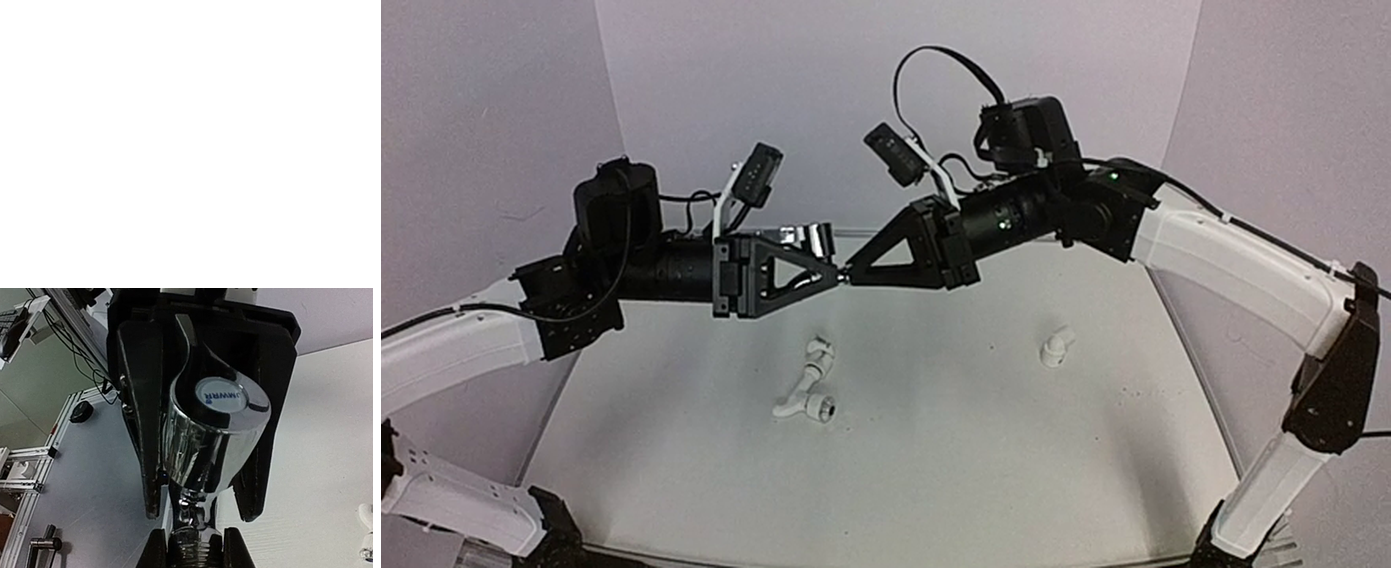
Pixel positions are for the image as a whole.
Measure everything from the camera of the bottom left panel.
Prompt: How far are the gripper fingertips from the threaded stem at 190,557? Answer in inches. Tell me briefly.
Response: Approximately 0.6in.

